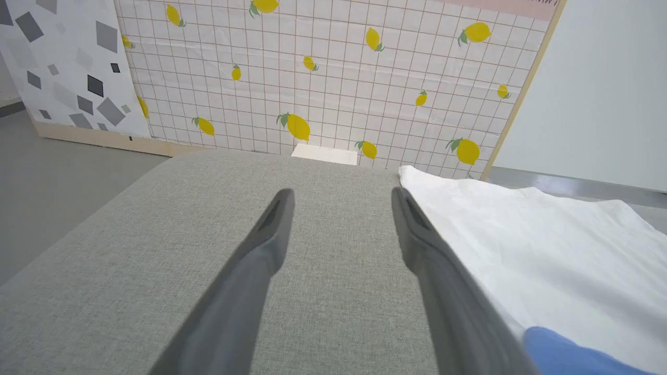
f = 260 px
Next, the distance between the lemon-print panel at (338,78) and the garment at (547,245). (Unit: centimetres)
About 68.0 centimetres apart.
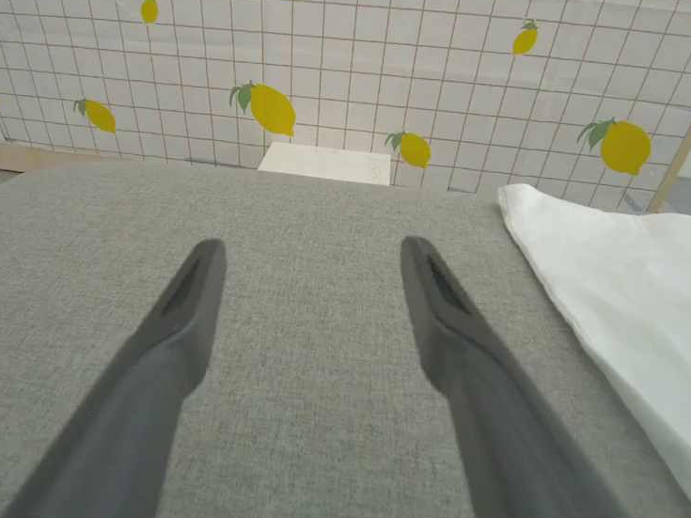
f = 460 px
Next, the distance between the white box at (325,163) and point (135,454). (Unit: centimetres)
About 74.1 centimetres apart.
